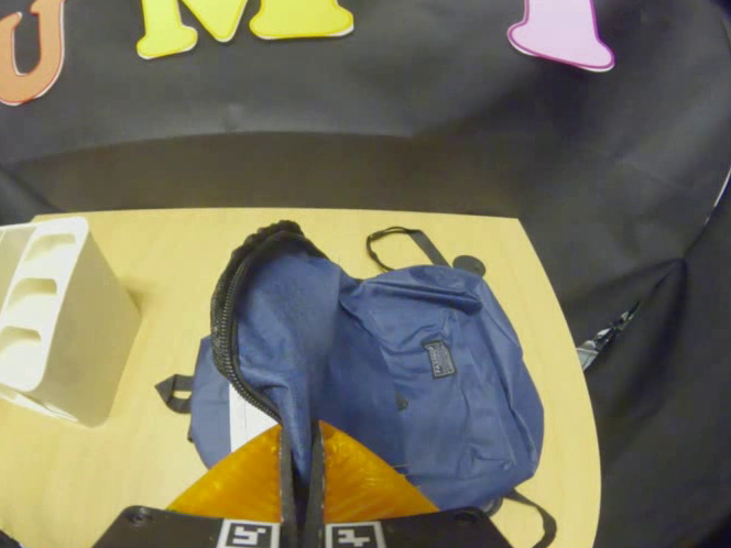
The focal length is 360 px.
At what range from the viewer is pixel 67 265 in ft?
1.00

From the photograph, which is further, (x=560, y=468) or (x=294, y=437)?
(x=560, y=468)

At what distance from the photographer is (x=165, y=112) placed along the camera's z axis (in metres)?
0.53

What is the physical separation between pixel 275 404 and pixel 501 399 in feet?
1.05

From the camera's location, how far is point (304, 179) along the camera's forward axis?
0.65 m

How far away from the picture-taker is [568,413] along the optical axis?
0.40 meters

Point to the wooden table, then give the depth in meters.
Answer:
(42,466), 0.258 meters

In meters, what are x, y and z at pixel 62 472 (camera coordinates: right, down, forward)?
(-0.368, 0.281, 0.261)

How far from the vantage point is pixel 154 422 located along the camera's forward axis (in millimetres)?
350

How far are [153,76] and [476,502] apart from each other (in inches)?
33.06

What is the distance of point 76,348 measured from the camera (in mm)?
298

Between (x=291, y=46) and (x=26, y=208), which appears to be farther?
(x=26, y=208)

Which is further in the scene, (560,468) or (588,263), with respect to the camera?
(588,263)

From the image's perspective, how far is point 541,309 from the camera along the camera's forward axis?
0.54 m

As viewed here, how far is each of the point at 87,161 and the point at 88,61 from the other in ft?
0.90

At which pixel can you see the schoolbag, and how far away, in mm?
(416, 377), 388 mm

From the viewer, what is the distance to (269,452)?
0.344 ft

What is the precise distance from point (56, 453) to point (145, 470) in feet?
0.49

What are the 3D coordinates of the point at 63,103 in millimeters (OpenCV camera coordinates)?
(-591, -431, 472)
